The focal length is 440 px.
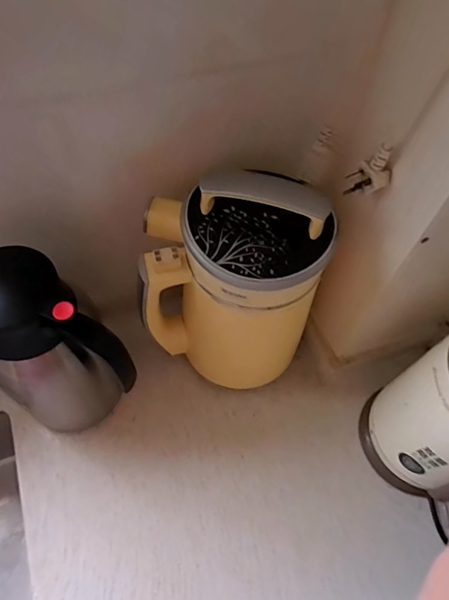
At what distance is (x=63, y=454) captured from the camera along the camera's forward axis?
59.1 cm

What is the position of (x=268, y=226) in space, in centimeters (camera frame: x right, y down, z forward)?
(4.4, -7.4, 44.0)

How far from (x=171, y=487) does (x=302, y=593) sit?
0.203 meters

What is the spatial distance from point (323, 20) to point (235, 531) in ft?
2.526

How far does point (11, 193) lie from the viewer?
1.884 ft

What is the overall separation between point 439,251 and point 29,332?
47.5cm

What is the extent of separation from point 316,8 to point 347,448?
67.2 cm

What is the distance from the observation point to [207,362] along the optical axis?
25.11 inches

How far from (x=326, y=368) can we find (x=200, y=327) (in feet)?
0.675

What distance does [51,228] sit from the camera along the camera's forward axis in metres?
0.642

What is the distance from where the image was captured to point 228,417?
63.3 centimetres

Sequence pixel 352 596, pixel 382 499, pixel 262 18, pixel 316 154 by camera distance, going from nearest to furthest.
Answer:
pixel 316 154 < pixel 352 596 < pixel 382 499 < pixel 262 18

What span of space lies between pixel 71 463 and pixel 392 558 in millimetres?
433

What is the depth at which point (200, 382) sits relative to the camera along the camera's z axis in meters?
0.657

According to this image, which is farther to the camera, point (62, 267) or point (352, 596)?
point (62, 267)

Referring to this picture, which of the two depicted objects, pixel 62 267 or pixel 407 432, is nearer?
pixel 407 432

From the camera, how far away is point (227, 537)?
0.552 m

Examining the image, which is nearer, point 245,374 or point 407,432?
point 407,432

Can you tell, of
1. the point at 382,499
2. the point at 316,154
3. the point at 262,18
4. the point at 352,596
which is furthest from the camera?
the point at 262,18

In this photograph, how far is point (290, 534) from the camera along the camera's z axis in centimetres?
56.5

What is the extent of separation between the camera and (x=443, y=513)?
1.834ft

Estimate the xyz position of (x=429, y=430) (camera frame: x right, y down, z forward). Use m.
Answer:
(0.220, 0.140, 0.469)

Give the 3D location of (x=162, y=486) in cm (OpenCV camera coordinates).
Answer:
(-8.1, 24.5, 57.7)
